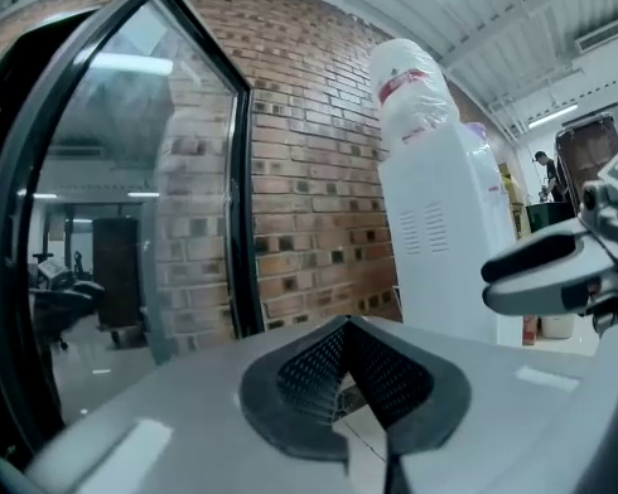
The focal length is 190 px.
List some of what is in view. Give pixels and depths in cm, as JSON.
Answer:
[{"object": "plastic-wrapped bottle", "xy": [411, 101], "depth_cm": 39.1}]

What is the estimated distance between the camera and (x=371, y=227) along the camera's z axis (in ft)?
2.263

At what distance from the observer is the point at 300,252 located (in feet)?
1.919

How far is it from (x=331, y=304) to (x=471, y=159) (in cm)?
55.7

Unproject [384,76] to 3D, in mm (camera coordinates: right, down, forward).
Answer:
(232, -575, 454)

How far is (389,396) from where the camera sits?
0.067 metres

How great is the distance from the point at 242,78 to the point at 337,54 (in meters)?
0.788

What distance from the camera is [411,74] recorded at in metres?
0.382

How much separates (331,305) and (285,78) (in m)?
0.886

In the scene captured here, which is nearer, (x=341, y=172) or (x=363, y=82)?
(x=341, y=172)

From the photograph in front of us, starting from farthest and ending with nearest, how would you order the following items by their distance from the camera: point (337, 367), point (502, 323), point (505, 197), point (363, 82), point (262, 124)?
point (363, 82) > point (262, 124) > point (505, 197) > point (502, 323) > point (337, 367)

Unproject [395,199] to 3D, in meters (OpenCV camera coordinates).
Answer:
(0.244, -0.133, 0.492)

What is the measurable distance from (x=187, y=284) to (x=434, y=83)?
767 mm

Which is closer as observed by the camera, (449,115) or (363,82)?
(449,115)

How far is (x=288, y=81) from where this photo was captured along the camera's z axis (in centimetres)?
61.0

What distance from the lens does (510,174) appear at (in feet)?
1.956

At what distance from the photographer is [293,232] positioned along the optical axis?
1.910 ft

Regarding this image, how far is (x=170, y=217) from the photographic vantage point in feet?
0.832
